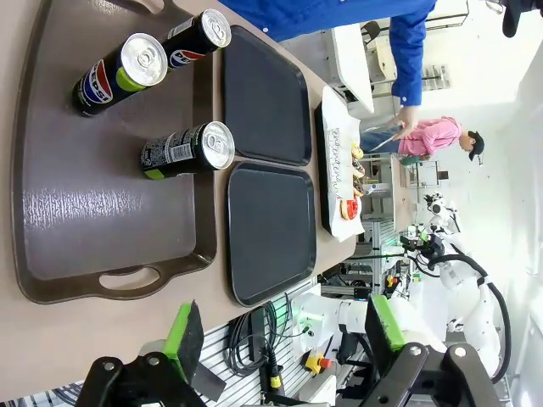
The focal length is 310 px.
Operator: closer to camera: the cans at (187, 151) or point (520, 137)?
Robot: The cans at (187, 151) is closer.
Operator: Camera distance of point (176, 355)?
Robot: Close to 10.0 centimetres.
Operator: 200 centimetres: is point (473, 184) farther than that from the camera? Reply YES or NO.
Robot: YES
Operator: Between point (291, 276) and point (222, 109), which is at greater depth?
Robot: That would be point (291, 276).
